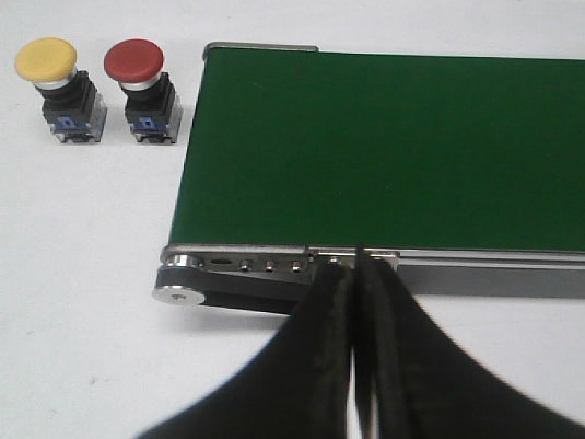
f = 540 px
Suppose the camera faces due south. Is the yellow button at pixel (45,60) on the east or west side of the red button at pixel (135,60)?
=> East
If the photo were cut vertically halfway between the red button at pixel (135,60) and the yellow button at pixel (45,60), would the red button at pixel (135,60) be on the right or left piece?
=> Right
